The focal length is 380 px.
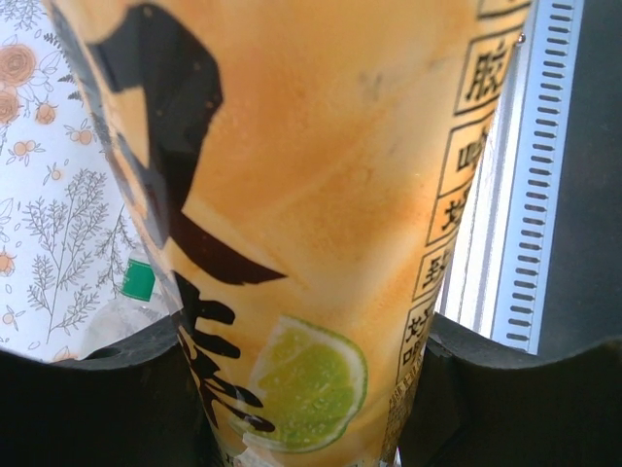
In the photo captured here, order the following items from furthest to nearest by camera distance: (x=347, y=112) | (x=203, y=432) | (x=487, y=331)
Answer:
(x=487, y=331) → (x=203, y=432) → (x=347, y=112)

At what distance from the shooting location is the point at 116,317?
0.329 meters

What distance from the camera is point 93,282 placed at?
0.332 metres

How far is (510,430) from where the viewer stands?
0.055 m

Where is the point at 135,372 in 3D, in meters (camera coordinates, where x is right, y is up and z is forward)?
(-0.028, -0.022, 0.061)

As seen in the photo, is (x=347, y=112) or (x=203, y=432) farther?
(x=203, y=432)

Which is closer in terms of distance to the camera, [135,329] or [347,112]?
[347,112]

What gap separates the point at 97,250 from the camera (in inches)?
13.15

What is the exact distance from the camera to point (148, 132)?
0.152 feet

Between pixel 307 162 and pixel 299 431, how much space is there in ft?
0.181

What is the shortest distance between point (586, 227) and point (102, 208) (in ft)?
1.394

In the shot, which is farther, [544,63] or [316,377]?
[544,63]

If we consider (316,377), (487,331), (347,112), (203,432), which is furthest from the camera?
(487,331)

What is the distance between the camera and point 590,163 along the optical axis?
33.1 cm

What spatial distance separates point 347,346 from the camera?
63 mm

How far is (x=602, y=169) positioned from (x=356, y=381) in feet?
1.217

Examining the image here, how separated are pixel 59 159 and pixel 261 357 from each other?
363 mm

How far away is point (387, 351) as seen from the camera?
0.221ft

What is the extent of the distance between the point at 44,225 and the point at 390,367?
0.367 metres

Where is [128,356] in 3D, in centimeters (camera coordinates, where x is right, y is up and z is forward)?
(-3.4, -2.3, 7.2)

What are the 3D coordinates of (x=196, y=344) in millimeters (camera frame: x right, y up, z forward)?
(-20, -20, 70)

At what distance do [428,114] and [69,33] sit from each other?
0.043m

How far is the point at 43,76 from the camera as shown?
1.141ft
